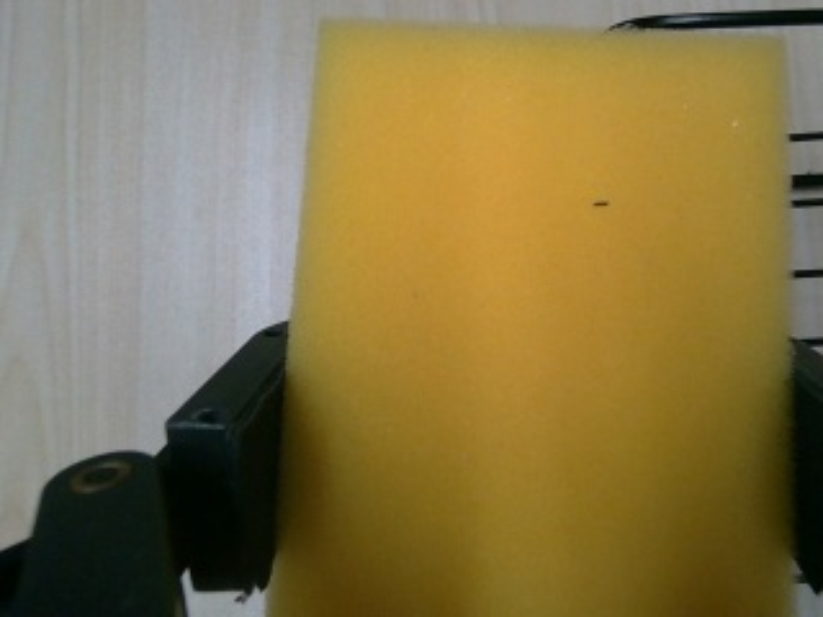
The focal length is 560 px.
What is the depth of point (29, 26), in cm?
19.4
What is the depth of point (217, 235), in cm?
18.0
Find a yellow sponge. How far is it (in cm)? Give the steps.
Position in the image: (536, 443)
Endpoints: (291, 320), (785, 320)
Size in the image = 785 - 291 = 494 px
Real size ≈ 6.7 cm
Distance = focal length * real size / size in the image = 560 * 6.7 / 494 = 7.6 cm
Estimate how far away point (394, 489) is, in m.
0.072
